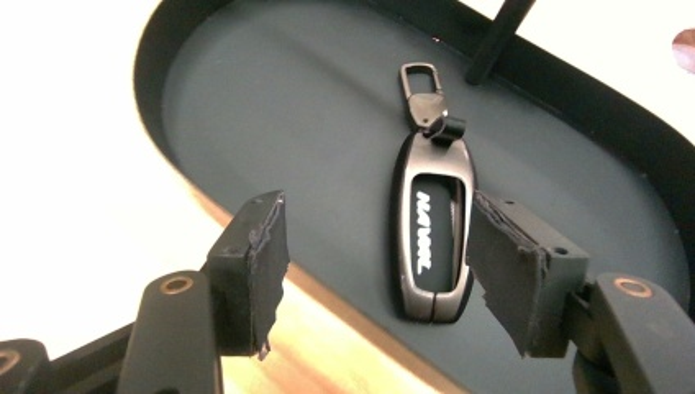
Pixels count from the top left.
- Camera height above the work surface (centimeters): 17.2
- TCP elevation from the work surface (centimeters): 6.4
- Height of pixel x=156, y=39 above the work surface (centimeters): 2.2
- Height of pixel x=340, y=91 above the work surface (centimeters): 0.0
